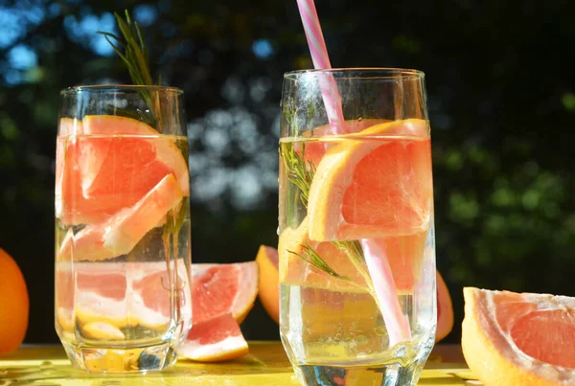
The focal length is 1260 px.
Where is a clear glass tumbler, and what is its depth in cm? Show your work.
Location: (121, 226)
Edges: (121, 85), (124, 370)
Span in pixels = √((124 - 121)² + (370 - 85)²) = 285 px
Physical span ≈ 13.8 cm
Distance = focal length × physical span / span in pixels = 1260 × 13.8 / 285 = 61.0 cm
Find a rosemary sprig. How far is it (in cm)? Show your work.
Location: (144, 76)
Edges: (126, 10), (178, 317)
Span in pixels = √((178 - 126)² + (317 - 10)²) = 311 px
Physical span ≈ 15.9 cm
Distance = focal length × physical span / span in pixels = 1260 × 15.9 / 311 = 64.4 cm
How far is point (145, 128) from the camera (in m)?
0.614
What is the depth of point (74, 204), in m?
0.609
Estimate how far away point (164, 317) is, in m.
0.617
